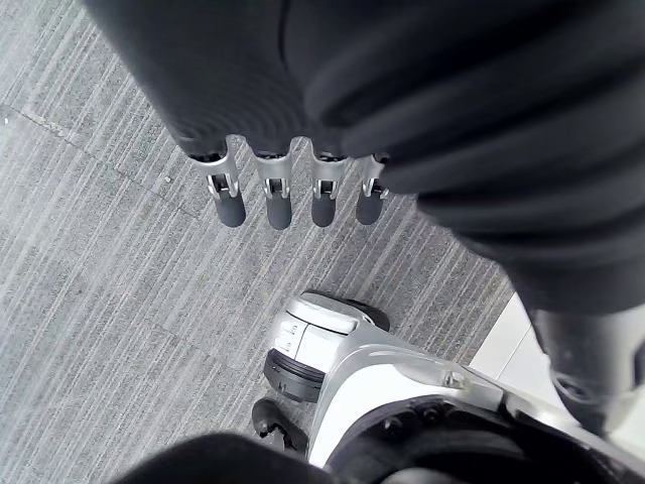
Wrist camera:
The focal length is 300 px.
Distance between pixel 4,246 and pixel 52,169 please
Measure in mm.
173 mm

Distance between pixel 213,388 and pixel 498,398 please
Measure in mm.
575 mm

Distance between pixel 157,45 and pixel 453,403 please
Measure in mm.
158 mm

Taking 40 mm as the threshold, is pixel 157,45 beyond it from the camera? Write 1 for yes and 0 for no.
1

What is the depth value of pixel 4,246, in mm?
566 mm

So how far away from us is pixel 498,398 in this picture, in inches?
5.4 in

